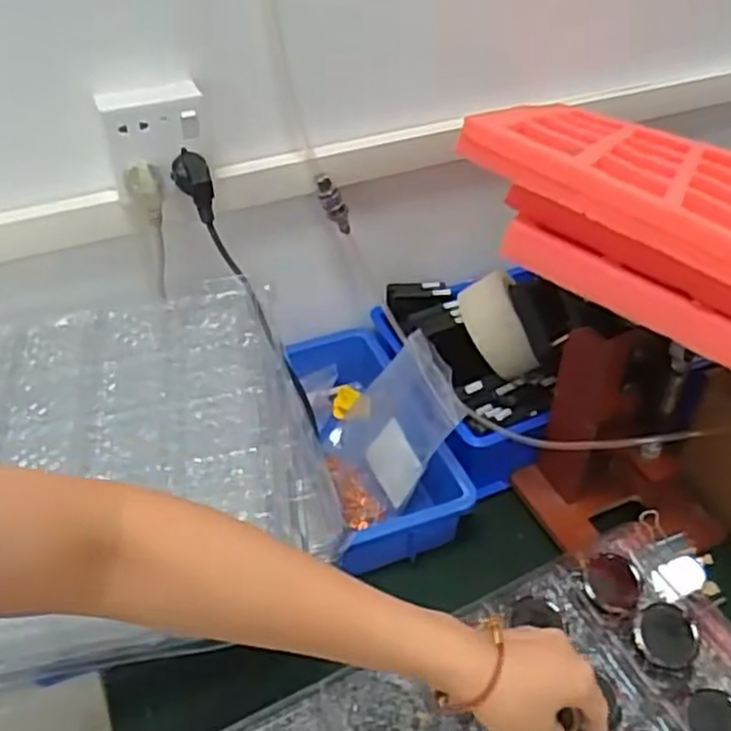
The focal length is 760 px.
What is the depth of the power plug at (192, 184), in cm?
65.2
